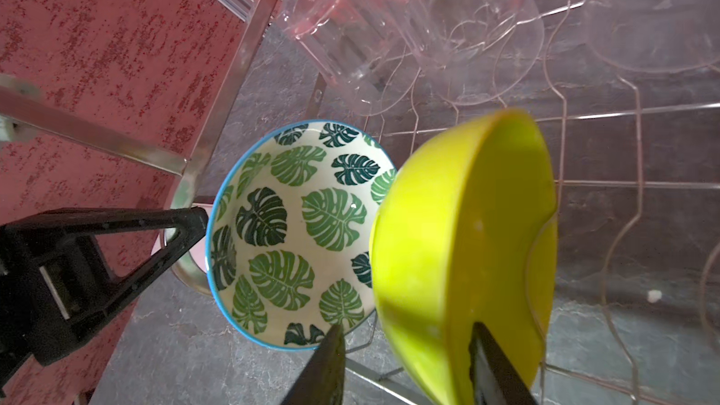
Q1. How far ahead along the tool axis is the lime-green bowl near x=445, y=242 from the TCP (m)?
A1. The lime-green bowl near x=445, y=242 is 0.006m ahead.

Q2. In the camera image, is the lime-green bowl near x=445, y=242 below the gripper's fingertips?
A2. No.

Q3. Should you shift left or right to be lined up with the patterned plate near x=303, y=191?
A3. My answer: left.

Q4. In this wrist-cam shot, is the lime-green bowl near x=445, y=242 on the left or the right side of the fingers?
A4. Looks like right.

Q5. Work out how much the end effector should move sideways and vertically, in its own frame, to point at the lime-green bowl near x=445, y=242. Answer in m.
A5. Move the gripper 0.013m to the right and 0.032m up.

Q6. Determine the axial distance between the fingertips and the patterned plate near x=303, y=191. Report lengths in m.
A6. I'd say 0.109m.

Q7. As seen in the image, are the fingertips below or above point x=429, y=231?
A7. In the image, the fingertips are below point x=429, y=231.

